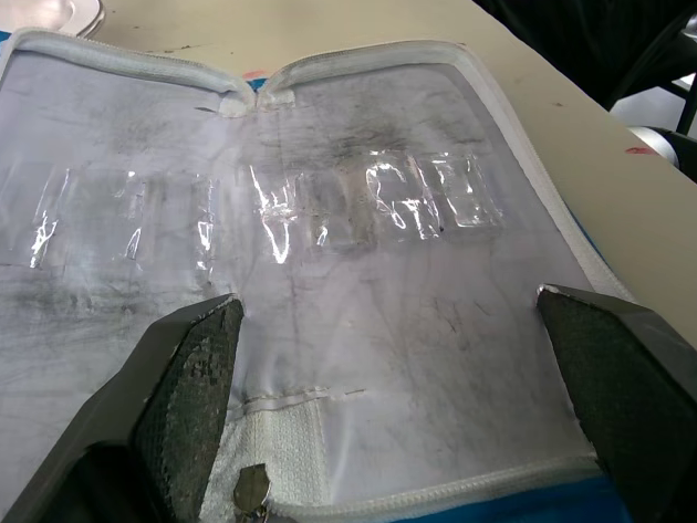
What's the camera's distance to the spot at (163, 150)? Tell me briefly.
The spot at (163, 150) is at a depth of 13.4 cm.
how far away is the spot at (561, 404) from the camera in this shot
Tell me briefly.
The depth at the spot at (561, 404) is 8.8 cm.
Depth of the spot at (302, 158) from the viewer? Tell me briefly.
The spot at (302, 158) sits 13.4 cm from the camera.
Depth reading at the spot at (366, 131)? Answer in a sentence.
The distance from the camera to the spot at (366, 131) is 14.1 cm.
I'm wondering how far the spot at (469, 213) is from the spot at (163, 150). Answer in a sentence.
distance from the spot at (163, 150) to the spot at (469, 213) is roughly 9.5 cm
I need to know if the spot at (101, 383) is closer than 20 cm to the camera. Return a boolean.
true
